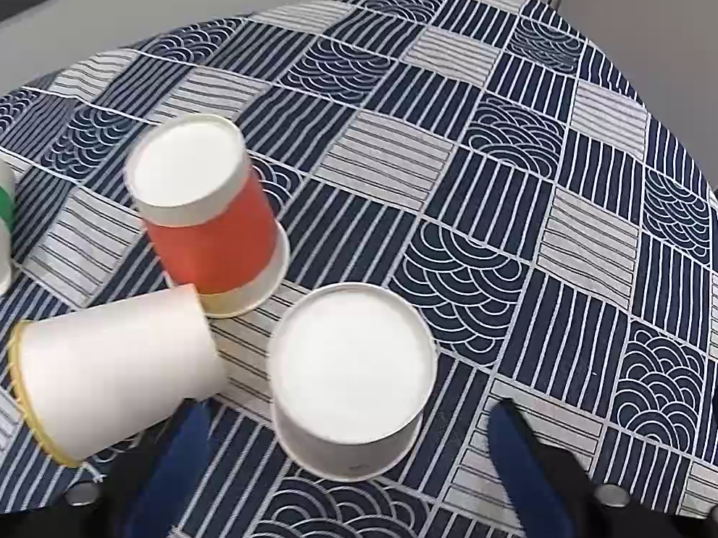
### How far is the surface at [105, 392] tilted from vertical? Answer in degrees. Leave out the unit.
47

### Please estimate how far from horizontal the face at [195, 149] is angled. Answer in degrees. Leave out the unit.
1

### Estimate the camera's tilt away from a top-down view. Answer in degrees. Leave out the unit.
28

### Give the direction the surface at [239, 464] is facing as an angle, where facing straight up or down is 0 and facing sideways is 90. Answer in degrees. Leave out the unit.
0

